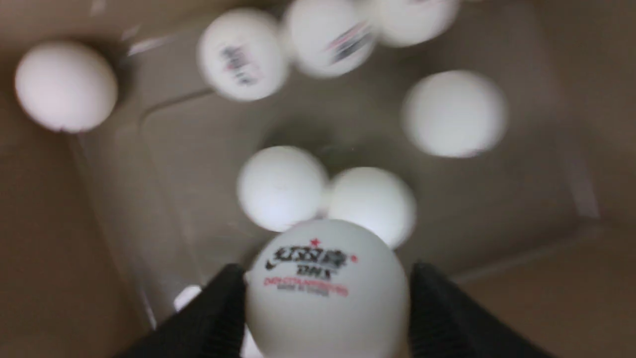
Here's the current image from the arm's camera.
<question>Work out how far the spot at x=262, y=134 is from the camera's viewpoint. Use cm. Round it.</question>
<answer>23 cm from the camera.</answer>
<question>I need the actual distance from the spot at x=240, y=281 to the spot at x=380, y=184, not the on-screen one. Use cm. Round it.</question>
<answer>I'd say 10 cm.</answer>
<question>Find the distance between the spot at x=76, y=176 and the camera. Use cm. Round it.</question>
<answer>Close to 22 cm.</answer>
